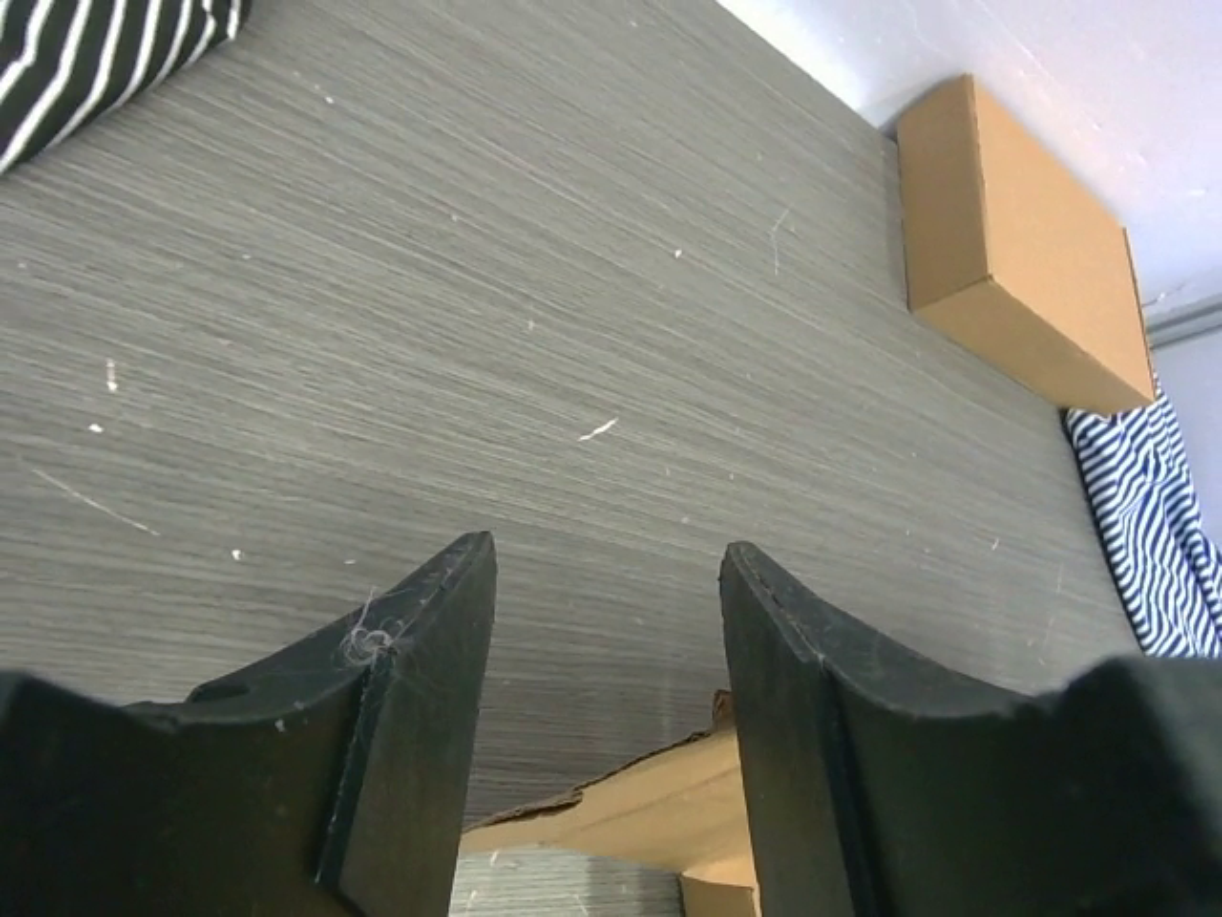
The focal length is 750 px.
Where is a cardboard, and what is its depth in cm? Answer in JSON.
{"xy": [1020, 266], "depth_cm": 52.1}
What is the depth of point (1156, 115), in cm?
58.1
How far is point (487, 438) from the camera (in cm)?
30.6
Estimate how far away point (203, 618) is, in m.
0.23
